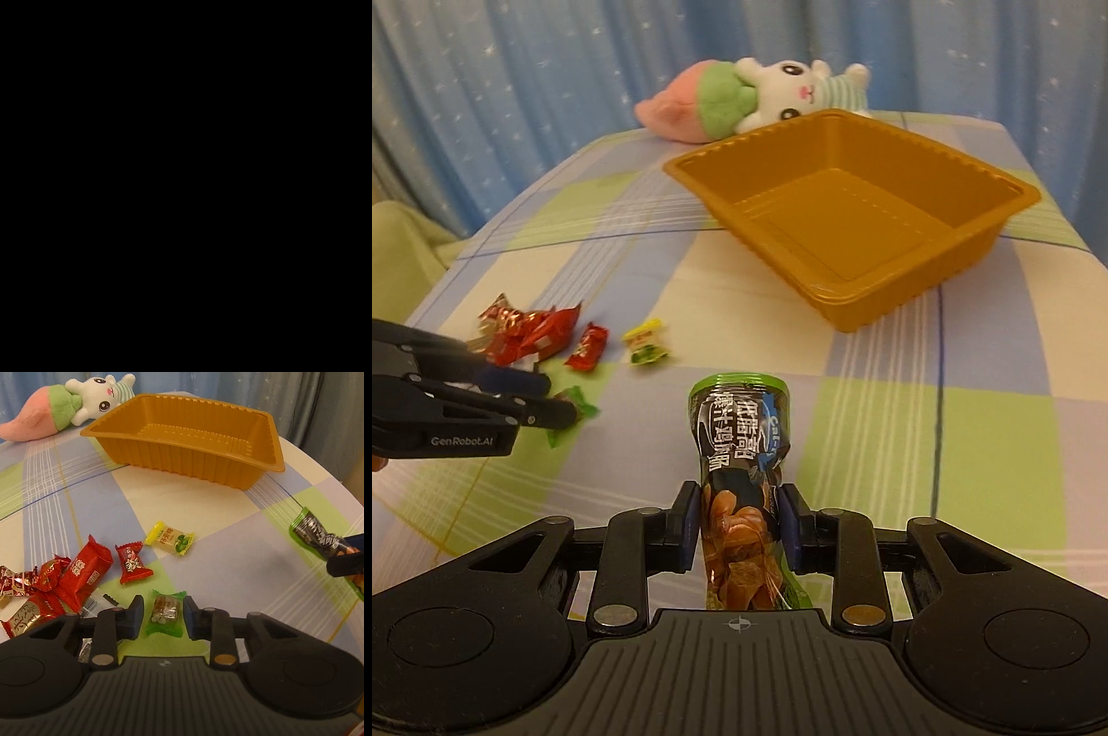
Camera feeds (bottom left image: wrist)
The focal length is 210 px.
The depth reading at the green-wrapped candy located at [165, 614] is 143 millimeters.
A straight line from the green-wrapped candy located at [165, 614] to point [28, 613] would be 116 millimeters long.
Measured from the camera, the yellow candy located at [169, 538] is 207 millimeters away.
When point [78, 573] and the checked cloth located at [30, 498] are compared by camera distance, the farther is the checked cloth located at [30, 498].
